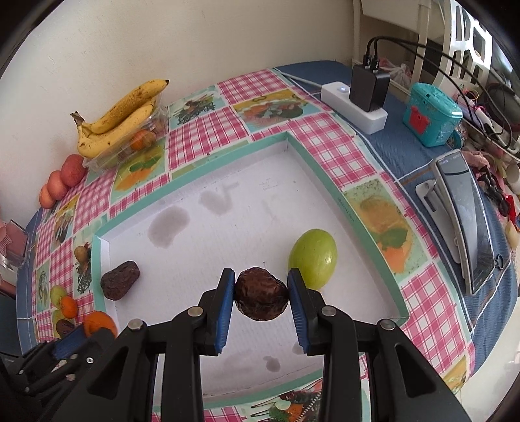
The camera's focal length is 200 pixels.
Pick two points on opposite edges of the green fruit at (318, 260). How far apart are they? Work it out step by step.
Actual span: about 3.8 cm
Opposite edges: (297, 239), (332, 274)
Apparent span = sqrt((332 - 297)^2 + (274 - 239)^2) = 49 px
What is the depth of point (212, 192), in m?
0.22
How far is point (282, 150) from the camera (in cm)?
22.9
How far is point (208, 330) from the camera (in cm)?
6.8
